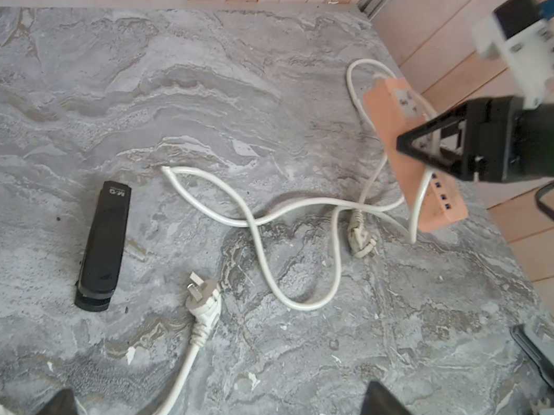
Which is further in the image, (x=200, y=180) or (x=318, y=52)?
(x=318, y=52)

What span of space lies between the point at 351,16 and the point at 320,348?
1.848 feet

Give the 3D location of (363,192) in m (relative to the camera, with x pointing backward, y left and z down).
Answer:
(-0.496, -0.110, -0.020)

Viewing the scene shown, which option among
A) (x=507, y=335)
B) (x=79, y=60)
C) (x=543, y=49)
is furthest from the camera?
(x=507, y=335)

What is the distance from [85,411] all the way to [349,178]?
39.4cm

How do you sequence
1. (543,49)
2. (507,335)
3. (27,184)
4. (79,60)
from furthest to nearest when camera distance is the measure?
(507,335), (79,60), (543,49), (27,184)

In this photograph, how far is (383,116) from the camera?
39.9cm

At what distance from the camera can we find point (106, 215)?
27.4cm

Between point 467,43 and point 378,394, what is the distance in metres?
0.704

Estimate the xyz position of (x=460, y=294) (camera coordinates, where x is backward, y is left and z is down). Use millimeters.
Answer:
(-529, -242, 110)

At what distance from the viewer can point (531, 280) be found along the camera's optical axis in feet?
2.291

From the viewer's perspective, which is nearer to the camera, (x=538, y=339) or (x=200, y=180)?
(x=200, y=180)

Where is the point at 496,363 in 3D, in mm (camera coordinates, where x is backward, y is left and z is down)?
(-513, -276, 189)

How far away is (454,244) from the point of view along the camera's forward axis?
56.3cm

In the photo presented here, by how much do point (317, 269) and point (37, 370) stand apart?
28.7 centimetres

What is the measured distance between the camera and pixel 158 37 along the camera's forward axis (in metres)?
0.421

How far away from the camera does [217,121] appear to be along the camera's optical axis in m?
0.420

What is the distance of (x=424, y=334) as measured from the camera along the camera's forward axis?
465mm

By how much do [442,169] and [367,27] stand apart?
43.2cm

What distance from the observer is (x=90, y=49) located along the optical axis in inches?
14.34

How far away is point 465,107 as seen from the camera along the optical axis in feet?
1.108

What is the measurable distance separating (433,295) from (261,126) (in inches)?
11.98
